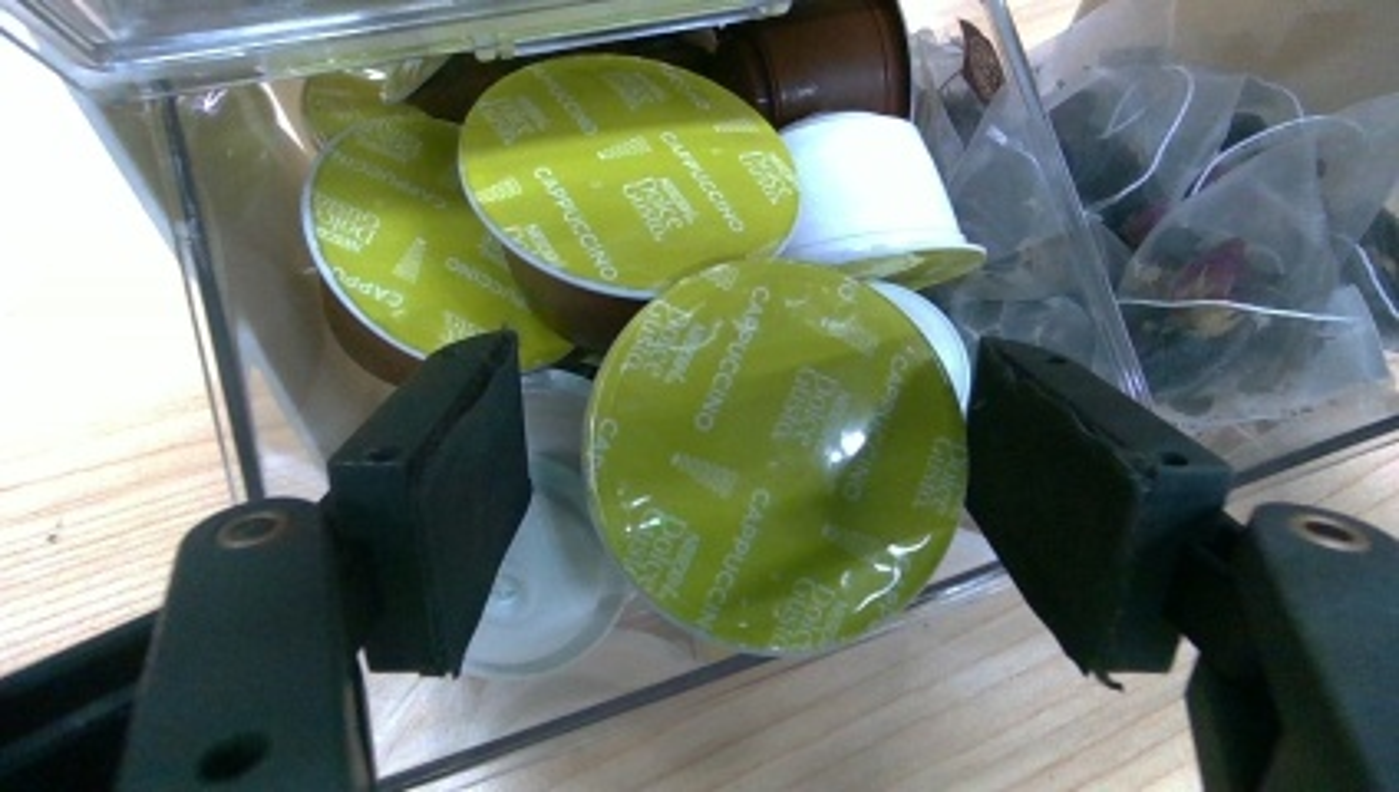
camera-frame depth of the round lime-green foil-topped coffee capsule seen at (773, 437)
3.7 inches

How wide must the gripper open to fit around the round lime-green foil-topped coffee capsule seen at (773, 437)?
2.1 inches

